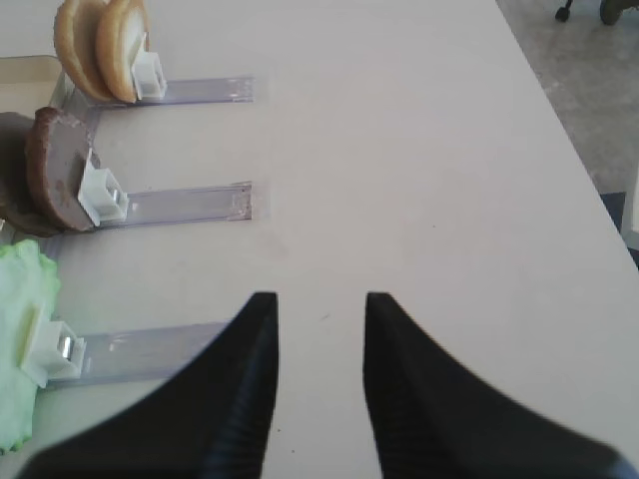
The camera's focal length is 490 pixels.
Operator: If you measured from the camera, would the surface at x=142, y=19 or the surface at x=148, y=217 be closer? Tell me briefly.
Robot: Closer: the surface at x=148, y=217
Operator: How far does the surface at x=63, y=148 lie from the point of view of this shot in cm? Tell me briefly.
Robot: Somewhere near 34.3 centimetres.
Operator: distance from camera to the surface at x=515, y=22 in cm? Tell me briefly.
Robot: 214.7 centimetres or so.
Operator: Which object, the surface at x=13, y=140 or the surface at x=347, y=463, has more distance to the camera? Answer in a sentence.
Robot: The more distant is the surface at x=13, y=140.
